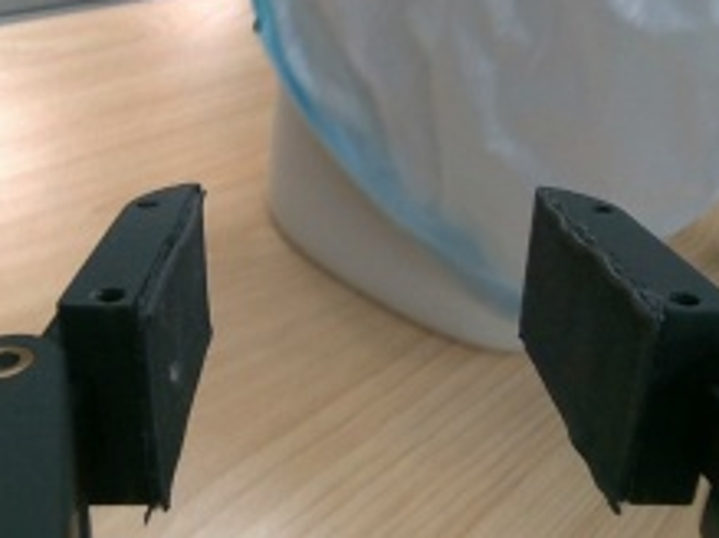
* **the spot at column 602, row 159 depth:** 0.240 m
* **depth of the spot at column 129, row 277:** 0.081 m
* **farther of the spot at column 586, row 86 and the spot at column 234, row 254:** the spot at column 234, row 254
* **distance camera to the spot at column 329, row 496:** 0.274 m
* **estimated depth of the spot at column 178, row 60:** 0.488 m
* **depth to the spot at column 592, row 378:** 0.090 m
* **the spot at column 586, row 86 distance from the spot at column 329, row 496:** 0.173 m
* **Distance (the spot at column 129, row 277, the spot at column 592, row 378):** 0.058 m
